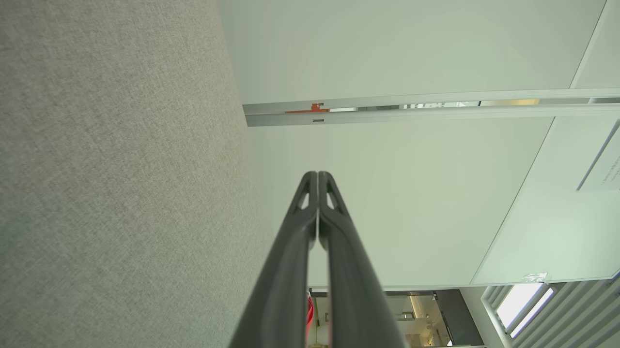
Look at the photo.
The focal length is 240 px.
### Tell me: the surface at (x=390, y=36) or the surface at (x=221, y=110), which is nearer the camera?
the surface at (x=221, y=110)

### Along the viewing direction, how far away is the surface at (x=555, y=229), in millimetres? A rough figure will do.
939 millimetres

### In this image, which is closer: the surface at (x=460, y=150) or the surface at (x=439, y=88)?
the surface at (x=439, y=88)

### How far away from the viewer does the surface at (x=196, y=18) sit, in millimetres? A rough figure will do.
265 millimetres

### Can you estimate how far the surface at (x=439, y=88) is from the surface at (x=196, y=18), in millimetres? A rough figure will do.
648 millimetres

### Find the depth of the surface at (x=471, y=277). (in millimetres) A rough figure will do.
1142 millimetres

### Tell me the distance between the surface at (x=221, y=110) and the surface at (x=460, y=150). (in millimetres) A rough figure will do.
770 millimetres

